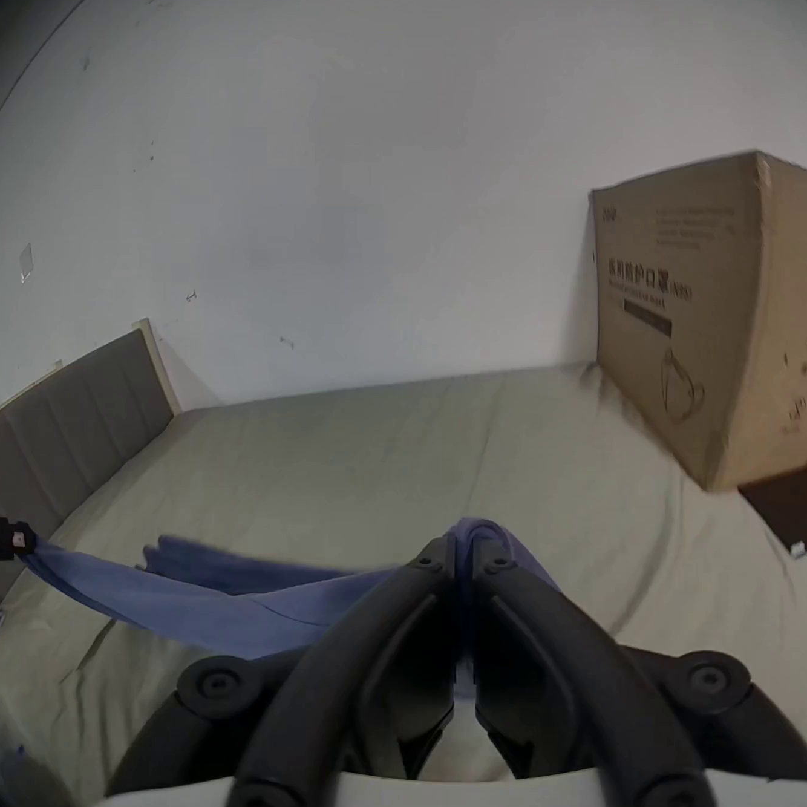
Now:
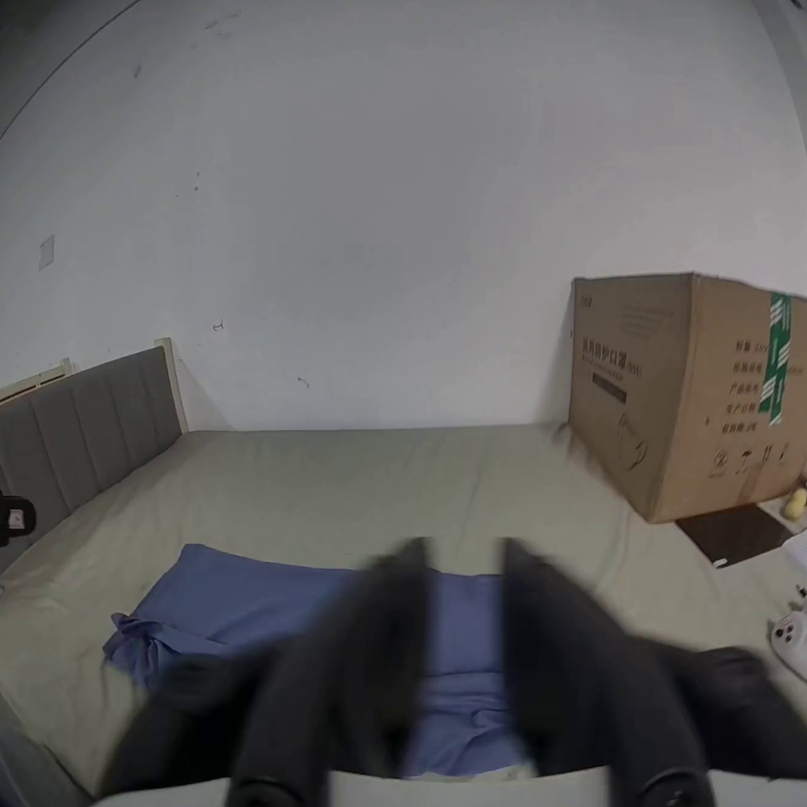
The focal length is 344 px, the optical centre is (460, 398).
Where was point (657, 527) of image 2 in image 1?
[718, 499]
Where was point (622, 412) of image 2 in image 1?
[667, 347]
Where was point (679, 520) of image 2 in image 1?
[743, 487]
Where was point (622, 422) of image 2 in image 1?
[668, 360]
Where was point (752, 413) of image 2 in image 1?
out of view
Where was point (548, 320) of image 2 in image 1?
[565, 241]
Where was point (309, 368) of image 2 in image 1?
[292, 325]
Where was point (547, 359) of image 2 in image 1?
[568, 288]
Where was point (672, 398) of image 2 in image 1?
[740, 326]
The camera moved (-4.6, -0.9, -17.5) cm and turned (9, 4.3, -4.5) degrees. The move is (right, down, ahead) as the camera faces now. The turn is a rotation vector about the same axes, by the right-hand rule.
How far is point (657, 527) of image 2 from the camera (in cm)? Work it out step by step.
Match in image 1: (718, 499)
Lens distortion: too large to triangulate
Depth by eye ≈ 59.7 cm
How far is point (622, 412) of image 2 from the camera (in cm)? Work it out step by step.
Match in image 1: (667, 347)
Lens distortion: too large to triangulate
Depth by eye ≈ 76.9 cm
